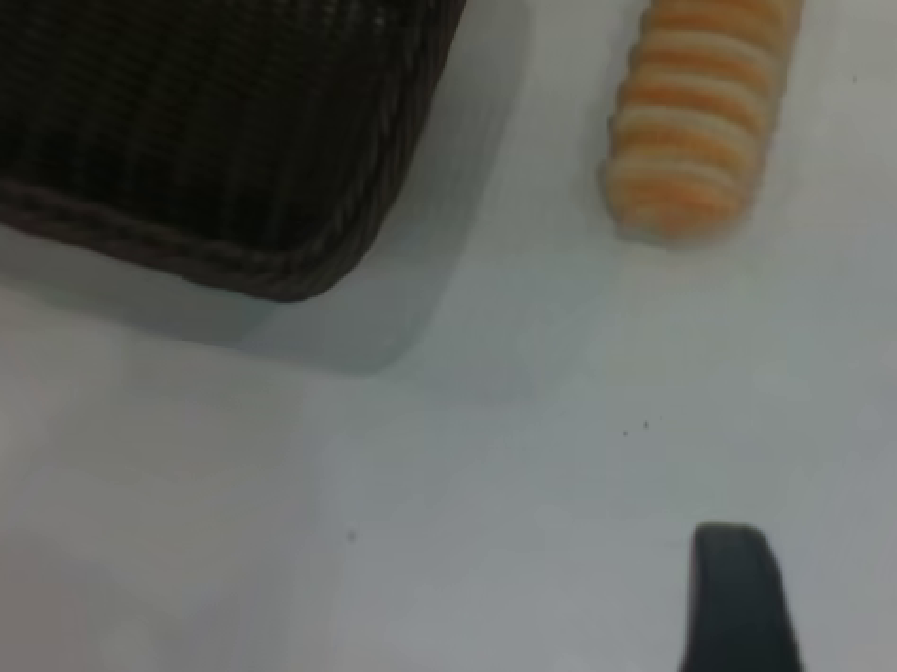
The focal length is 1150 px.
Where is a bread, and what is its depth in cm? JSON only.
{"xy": [706, 74], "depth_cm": 45.1}
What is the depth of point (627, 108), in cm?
45.8
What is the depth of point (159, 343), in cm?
46.9
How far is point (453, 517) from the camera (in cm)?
43.7
